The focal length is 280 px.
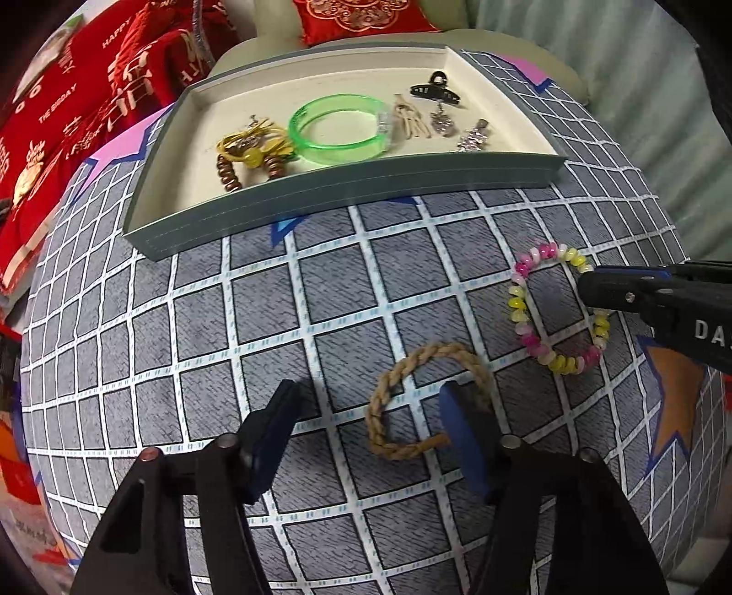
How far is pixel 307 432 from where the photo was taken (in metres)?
0.12

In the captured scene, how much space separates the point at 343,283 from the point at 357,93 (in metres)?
0.19

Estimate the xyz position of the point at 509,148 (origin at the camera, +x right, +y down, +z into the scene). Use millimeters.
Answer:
(114, -134, 180)

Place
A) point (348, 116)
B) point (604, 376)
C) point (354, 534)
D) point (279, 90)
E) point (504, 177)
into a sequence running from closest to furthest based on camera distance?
point (354, 534)
point (604, 376)
point (504, 177)
point (348, 116)
point (279, 90)

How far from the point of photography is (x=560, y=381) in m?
0.12

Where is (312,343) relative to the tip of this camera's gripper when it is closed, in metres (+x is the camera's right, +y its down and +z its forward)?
(-0.026, -0.021, 0.000)

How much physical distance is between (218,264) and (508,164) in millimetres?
182

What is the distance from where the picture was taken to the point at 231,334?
0.13m

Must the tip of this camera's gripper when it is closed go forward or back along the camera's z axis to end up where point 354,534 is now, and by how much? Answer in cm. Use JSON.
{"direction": "back", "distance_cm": 2.9}

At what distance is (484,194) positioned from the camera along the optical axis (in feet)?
0.53

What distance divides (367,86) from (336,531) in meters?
0.33

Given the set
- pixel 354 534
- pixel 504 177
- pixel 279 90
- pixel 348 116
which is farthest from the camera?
pixel 279 90

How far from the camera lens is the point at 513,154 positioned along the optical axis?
5.13 inches

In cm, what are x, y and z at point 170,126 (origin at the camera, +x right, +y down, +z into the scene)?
(-17.4, -16.5, 16.0)

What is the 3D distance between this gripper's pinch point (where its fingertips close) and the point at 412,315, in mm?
40

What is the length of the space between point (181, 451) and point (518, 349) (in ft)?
0.61

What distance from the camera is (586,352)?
12.8 cm

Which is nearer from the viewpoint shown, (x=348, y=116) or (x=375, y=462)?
(x=375, y=462)

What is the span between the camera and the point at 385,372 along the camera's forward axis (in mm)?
124

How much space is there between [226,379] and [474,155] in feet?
0.58

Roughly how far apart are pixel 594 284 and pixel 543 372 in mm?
53

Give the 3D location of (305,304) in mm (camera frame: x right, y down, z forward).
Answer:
(-31, -4, 137)

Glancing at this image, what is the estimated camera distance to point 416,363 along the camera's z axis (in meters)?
0.12

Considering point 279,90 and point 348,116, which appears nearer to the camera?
point 348,116

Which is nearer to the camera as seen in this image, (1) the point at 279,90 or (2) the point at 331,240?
(2) the point at 331,240

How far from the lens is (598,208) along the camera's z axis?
6.54 inches

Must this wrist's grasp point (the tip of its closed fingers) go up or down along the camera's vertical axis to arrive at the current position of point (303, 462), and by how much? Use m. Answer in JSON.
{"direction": "down", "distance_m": 0.033}
